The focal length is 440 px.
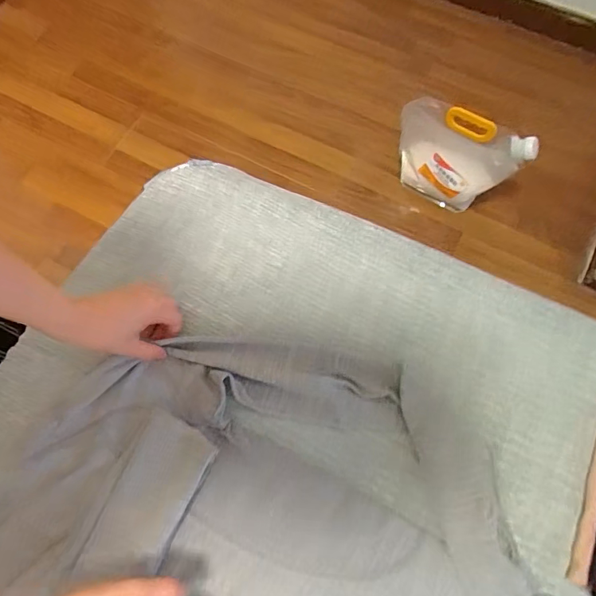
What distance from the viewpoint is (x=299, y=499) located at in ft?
1.513

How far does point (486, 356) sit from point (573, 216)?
0.903m

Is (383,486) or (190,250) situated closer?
(383,486)

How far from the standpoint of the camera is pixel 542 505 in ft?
1.503

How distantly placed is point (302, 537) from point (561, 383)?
1.113 feet

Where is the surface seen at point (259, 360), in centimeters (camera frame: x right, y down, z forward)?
(-4.3, 7.1, 49.4)

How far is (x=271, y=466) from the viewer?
47.4 centimetres

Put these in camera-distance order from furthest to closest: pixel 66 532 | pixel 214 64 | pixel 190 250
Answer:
pixel 214 64
pixel 190 250
pixel 66 532

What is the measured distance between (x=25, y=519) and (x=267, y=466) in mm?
255

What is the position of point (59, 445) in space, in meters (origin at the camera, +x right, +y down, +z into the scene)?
(-0.258, 0.160, 0.473)

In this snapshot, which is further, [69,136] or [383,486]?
[69,136]

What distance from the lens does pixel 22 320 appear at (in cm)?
38.5

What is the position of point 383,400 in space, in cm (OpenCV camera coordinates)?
(9.5, 11.5, 48.6)

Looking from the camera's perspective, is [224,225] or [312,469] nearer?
[312,469]

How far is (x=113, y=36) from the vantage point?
1.261 metres

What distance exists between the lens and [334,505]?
1.501ft

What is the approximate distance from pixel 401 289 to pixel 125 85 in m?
1.116

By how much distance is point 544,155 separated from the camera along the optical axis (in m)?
1.164

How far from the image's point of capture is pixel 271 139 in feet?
3.730

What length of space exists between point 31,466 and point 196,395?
0.625ft

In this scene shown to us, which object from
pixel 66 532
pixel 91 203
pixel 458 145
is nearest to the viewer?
pixel 66 532

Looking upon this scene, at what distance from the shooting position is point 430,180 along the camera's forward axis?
101.9 cm

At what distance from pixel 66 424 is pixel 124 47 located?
120.1cm
